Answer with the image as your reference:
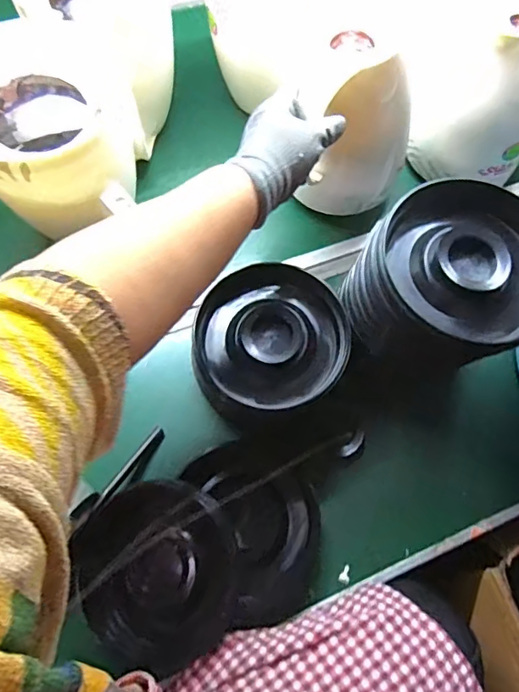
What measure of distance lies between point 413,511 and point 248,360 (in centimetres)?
24.9

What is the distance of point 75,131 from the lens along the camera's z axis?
473 millimetres

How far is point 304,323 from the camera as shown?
1.700 feet

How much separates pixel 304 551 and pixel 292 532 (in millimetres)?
22

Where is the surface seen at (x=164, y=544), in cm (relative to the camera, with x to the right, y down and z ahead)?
(-8.9, 18.7, 49.6)

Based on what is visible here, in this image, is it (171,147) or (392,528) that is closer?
(392,528)

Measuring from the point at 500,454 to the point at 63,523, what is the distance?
49.3 centimetres

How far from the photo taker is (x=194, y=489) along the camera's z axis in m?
0.52

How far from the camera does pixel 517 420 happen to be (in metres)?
0.57

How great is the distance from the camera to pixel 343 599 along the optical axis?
498 mm

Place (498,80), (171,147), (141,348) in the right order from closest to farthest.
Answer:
(141,348)
(498,80)
(171,147)

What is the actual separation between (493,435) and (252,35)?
574 millimetres

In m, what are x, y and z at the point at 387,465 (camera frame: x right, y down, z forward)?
(0.144, 0.132, 0.562)

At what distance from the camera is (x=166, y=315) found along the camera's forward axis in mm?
367

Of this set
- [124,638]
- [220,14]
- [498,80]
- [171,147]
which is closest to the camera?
[124,638]

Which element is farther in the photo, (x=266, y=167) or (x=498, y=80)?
(x=498, y=80)

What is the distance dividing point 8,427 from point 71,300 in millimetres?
84

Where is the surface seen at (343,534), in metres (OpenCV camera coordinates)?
(0.089, 0.197, 0.537)

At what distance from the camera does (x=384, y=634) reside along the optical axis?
45.2 centimetres

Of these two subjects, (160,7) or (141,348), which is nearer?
(141,348)

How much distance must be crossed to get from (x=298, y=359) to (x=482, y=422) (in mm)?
247

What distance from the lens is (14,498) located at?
0.22 m

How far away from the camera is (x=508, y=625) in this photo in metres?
0.56
